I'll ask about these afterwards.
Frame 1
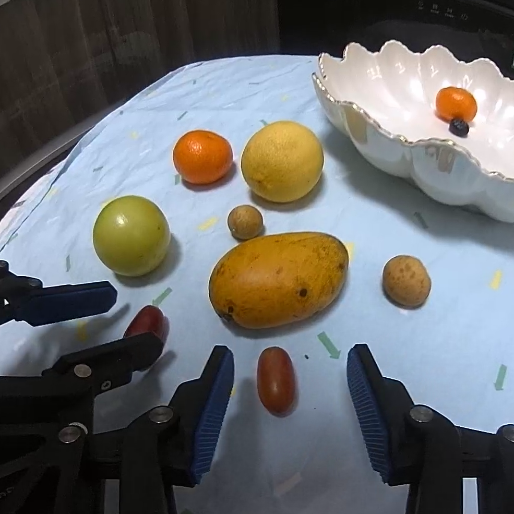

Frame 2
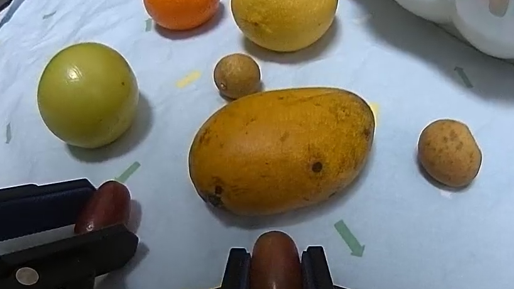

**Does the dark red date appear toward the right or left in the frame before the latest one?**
left

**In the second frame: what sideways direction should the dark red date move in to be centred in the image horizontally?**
right

